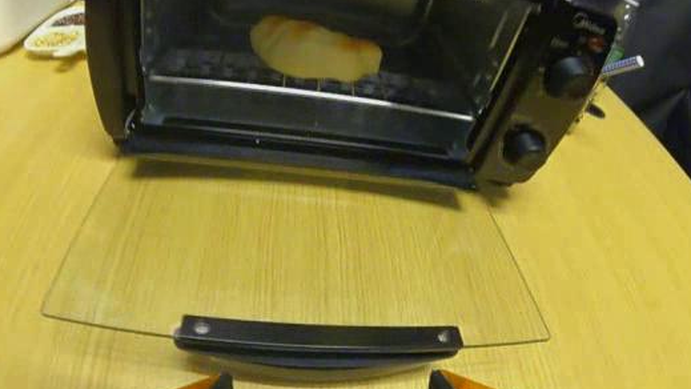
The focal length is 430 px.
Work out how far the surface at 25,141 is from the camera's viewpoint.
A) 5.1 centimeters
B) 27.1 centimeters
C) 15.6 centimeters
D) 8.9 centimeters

B

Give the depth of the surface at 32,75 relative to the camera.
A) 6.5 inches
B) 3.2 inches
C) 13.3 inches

C

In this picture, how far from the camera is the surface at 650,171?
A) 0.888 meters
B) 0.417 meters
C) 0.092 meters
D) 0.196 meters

B

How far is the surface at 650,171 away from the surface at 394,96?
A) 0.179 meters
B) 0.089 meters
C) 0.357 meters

C

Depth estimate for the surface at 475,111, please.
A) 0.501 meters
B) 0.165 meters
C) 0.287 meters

C

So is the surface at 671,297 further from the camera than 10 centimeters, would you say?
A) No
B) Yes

B

